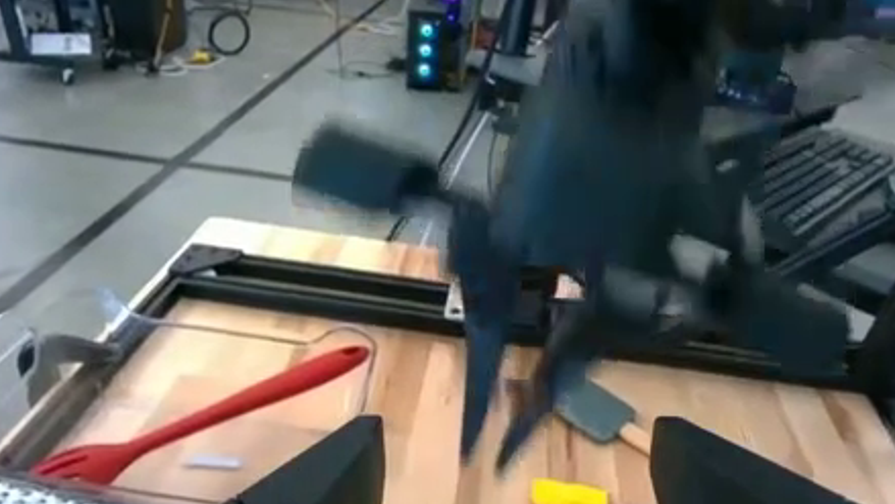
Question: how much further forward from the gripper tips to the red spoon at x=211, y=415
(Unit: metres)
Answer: 0.331 m

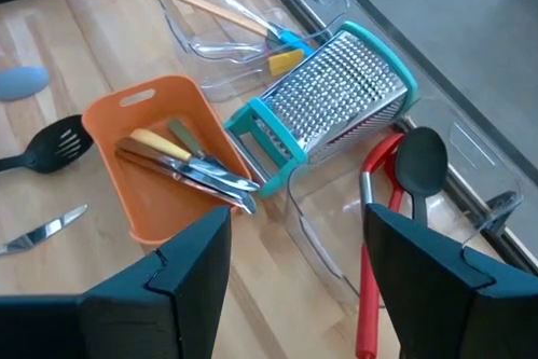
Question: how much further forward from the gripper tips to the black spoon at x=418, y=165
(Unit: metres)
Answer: 0.333 m

